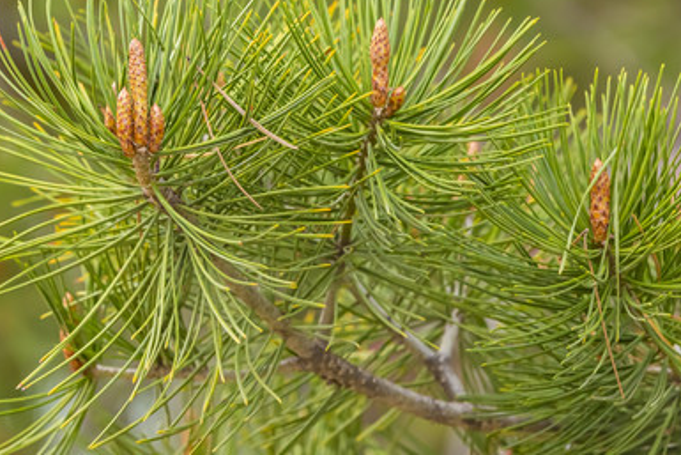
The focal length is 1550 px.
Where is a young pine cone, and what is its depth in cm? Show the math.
Location: (138, 92)
Edge pixels: (135, 39), (142, 146)
Size in the image = sqrt((142 - 135)^2 + (146 - 39)^2) = 107 px
True size: about 2.9 cm
Depth = focal length * true size / size in the image = 1550 * 2.9 / 107 = 42.0 cm
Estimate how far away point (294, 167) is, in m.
0.461
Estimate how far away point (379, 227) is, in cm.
45.0
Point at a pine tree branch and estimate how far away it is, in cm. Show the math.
Location: (345, 369)
Edge pixels: (158, 206), (533, 429)
Size in the image = sqrt((533 - 158)^2 + (429 - 206)^2) = 436 px
True size: about 13.3 cm
Depth = focal length * true size / size in the image = 1550 * 13.3 / 436 = 47.3 cm
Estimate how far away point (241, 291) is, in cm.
45.4
